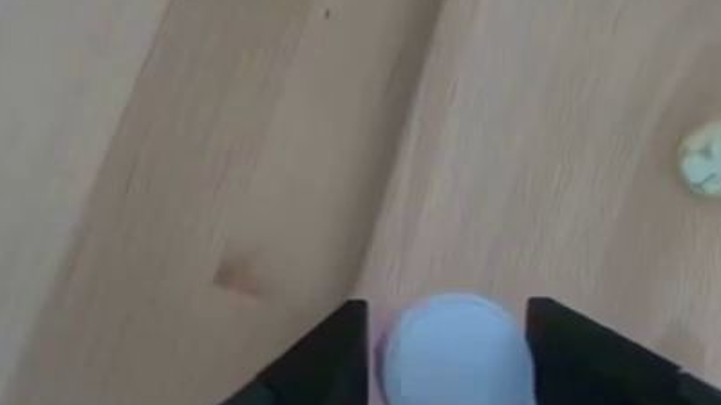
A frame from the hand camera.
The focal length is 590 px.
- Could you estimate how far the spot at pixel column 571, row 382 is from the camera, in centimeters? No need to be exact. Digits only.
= 9
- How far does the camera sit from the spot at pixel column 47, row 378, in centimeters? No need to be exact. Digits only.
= 18
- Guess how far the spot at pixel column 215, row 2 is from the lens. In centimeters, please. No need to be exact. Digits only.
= 21
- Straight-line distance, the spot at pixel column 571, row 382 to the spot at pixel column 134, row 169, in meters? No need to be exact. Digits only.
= 0.16
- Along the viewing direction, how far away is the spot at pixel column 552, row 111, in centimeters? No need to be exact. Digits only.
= 17
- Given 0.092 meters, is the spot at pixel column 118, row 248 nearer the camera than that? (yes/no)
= no
